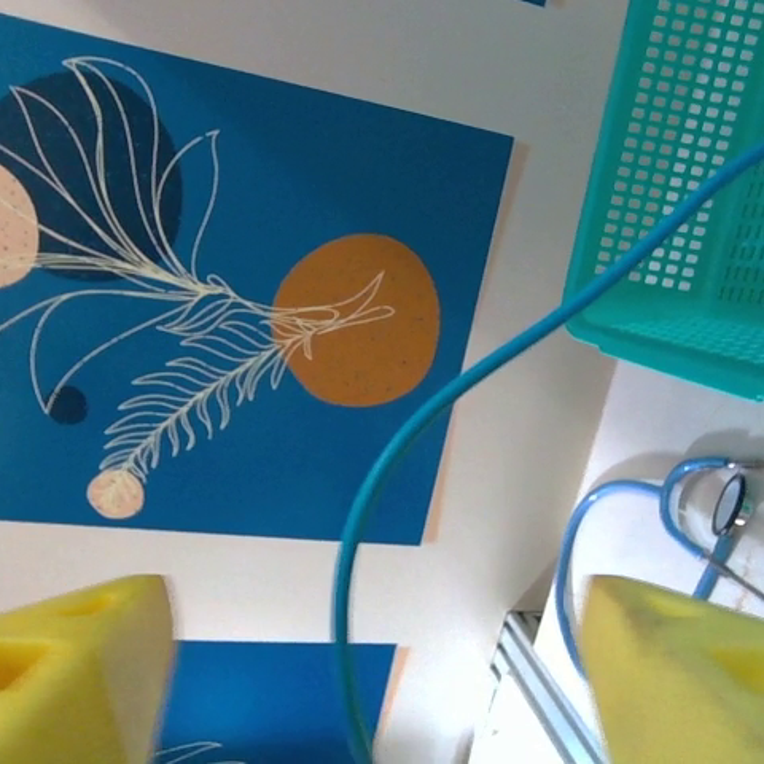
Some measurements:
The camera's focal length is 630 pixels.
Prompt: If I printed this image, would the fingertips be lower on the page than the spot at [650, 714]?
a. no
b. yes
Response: a.

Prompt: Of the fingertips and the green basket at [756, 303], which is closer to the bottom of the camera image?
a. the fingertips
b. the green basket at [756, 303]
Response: a.

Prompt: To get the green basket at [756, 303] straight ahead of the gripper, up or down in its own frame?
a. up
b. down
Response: b.

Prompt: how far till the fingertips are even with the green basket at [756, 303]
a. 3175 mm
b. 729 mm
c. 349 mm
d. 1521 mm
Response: c.

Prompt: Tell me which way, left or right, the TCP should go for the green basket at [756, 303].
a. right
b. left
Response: a.

